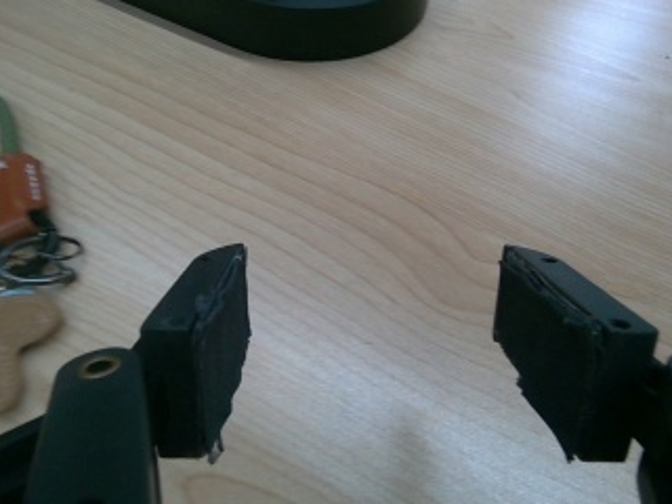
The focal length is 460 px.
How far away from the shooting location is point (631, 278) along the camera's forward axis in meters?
0.18

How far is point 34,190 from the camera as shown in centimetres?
17.7

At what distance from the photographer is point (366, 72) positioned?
0.24m

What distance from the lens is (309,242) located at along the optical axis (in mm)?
182

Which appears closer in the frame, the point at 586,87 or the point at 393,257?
the point at 393,257

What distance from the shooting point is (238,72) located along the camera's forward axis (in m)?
0.24

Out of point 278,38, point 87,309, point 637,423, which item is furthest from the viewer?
point 278,38

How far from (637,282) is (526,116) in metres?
0.10

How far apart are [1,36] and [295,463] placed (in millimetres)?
275

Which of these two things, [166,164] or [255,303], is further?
[166,164]

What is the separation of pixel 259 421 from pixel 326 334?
0.04 meters

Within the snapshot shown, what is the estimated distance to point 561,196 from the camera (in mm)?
201

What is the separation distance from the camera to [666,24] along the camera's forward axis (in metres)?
0.28

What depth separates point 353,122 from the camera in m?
0.22

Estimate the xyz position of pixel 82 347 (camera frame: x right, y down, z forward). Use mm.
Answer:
(-86, 33, 154)

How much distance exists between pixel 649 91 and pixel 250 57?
215 mm

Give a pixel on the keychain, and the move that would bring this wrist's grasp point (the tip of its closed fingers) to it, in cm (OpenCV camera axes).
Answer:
[7, 200], offset (-13.4, -2.6, 6.0)

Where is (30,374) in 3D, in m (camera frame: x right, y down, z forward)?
(-0.101, 0.040, 0.148)
